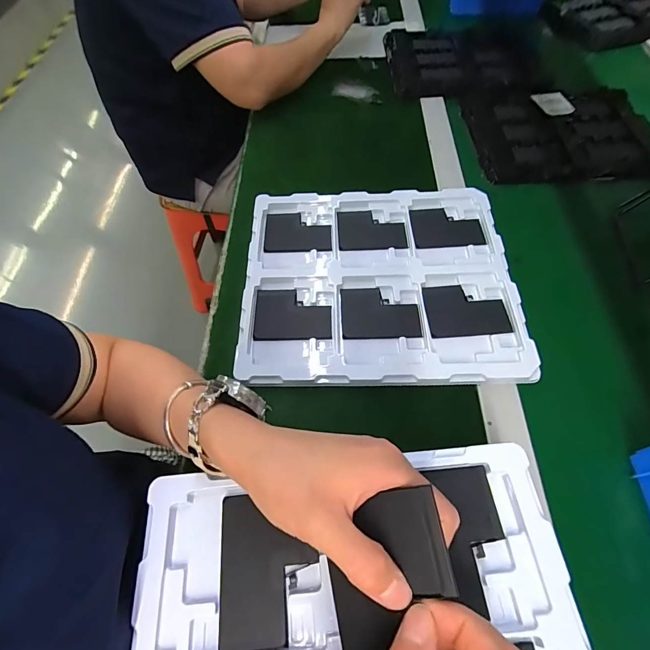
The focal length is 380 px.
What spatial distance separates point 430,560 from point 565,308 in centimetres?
49.7

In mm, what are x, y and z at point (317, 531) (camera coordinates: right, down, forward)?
(-4, 101, 191)

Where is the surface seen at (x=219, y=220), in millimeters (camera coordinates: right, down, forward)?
(-264, -262, 943)

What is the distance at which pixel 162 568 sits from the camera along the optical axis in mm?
264

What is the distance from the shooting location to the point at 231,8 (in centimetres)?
52.6

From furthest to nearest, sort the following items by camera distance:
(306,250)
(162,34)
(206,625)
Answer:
(162,34)
(306,250)
(206,625)

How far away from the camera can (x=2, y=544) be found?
18.3 cm

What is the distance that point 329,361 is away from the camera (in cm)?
41.2

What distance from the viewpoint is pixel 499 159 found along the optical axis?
57.2 cm

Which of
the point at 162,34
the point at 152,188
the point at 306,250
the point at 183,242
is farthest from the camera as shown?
the point at 183,242

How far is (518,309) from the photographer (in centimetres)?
43.7

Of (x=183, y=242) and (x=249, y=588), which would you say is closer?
(x=249, y=588)

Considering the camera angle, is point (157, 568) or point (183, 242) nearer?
point (157, 568)

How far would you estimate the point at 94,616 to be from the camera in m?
0.21

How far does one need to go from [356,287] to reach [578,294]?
1.087ft

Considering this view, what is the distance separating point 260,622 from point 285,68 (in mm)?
733

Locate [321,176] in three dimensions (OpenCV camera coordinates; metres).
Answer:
(-0.007, -0.253, 0.641)

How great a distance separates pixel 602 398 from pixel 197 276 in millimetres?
1021

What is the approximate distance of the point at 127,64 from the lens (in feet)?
2.08

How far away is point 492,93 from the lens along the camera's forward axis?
0.66 metres

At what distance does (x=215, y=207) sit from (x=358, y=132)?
1.297ft

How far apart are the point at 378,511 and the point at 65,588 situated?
0.552ft

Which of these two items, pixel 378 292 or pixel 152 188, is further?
pixel 152 188
